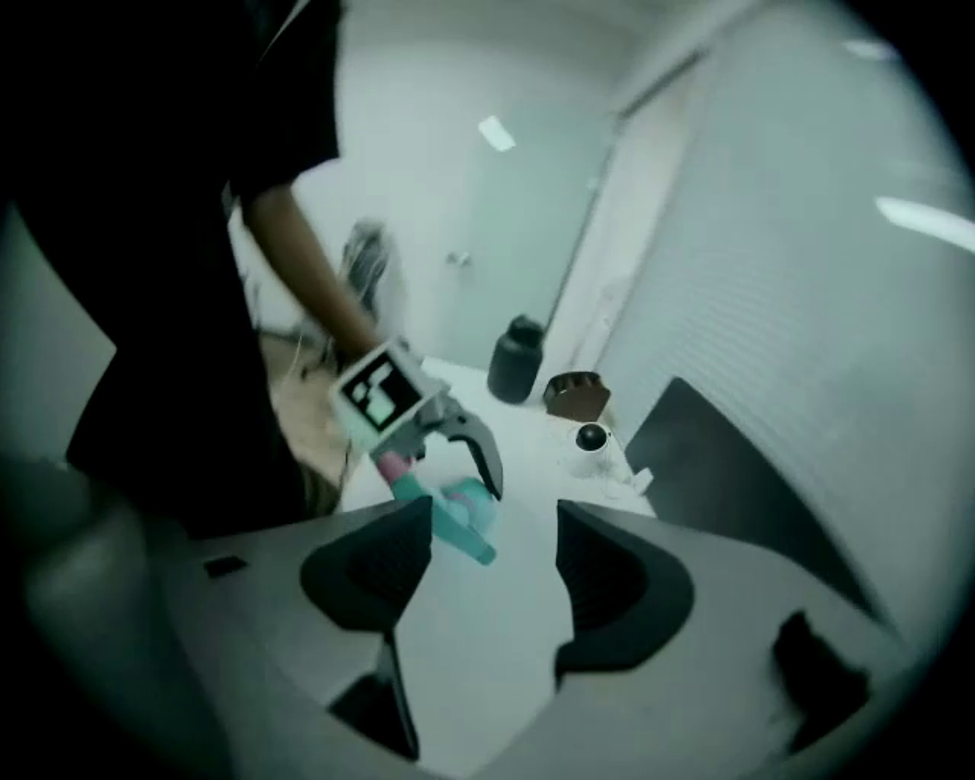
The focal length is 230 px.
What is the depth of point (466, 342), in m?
2.081
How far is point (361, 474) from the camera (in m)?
0.358
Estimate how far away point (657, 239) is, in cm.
55.6
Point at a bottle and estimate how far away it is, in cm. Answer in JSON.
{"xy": [515, 361], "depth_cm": 58.7}
